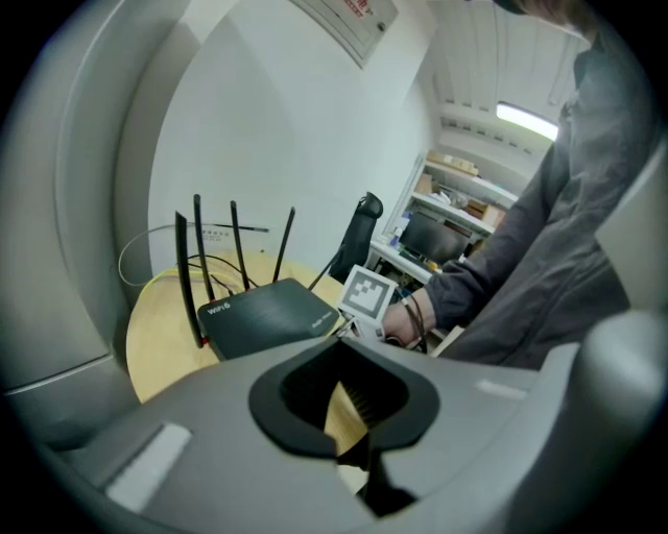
Give the depth of the router located at (266, 313) relative to the camera. Use meters. Answer: approximately 0.28 m
For this image, determine the depth of the surface at (473, 240). Use meters. Answer: approximately 1.70 m
Need to know if the surface at (265, 134) is further from the camera than the surface at (400, 267). Answer yes or no. Answer: no
How far away from the viewer does the surface at (432, 228) sit? Use meters. Answer: approximately 1.40 m
Has the surface at (402, 177) got more than 2.3 m of space between it and the camera? Answer yes or no. Answer: no
Which lies at a shorter distance from the camera: the surface at (462, 162) or the surface at (304, 196)? Answer: the surface at (304, 196)
Determine the distance from the surface at (473, 240) to the router located at (266, 313). Use meters. Answer: approximately 2.47 m
